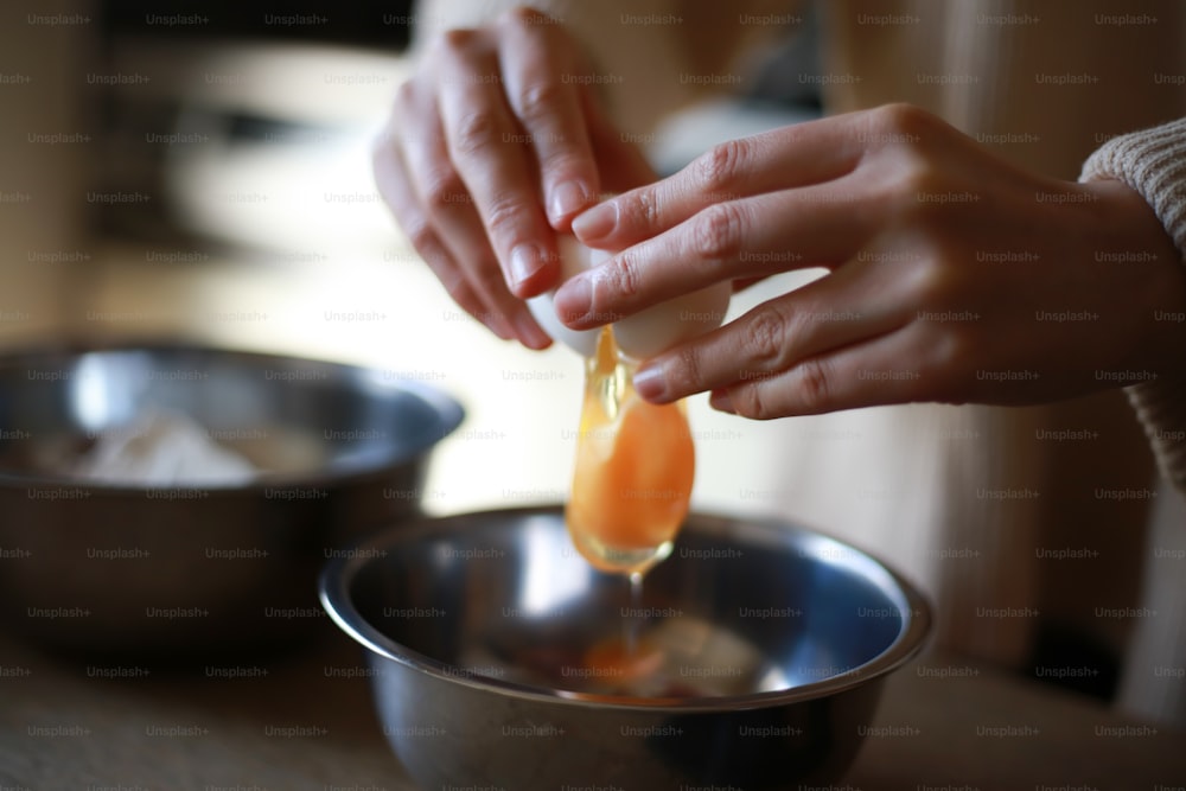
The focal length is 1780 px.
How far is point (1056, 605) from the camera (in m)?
0.731
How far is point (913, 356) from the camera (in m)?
0.475
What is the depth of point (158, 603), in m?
0.552
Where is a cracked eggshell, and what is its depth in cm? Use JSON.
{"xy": [639, 324], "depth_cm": 51.5}
